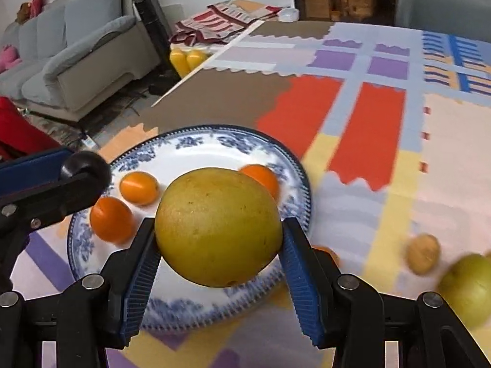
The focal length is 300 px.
How much is the width of the big yellow-green fruit near column 219, row 231?
4.5 cm
What's the camera depth reading for the blue-patterned white plate?
17.8 cm
